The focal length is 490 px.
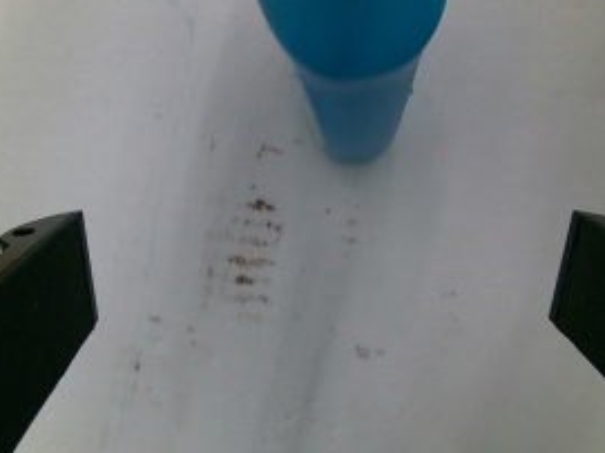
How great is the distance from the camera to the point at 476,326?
0.28 meters

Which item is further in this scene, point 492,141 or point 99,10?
point 99,10

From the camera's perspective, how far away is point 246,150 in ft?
0.95

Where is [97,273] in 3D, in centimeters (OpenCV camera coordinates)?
(-12.9, 2.9, 29.7)

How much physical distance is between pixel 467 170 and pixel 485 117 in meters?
0.03

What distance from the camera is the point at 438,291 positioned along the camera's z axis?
27.9 cm

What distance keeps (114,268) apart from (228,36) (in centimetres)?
15.9

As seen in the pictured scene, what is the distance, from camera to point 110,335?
296mm

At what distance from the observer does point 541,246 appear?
274 millimetres

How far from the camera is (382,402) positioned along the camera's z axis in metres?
0.28

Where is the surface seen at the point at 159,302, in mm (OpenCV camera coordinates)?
(-88, 47, 294)

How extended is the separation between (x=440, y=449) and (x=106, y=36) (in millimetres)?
319

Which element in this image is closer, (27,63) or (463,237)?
(463,237)

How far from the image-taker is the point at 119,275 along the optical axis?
0.30 m

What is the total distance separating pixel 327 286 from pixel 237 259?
0.06 metres

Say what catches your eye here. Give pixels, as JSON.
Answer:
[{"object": "bottle", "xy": [353, 56]}]

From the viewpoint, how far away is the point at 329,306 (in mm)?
285
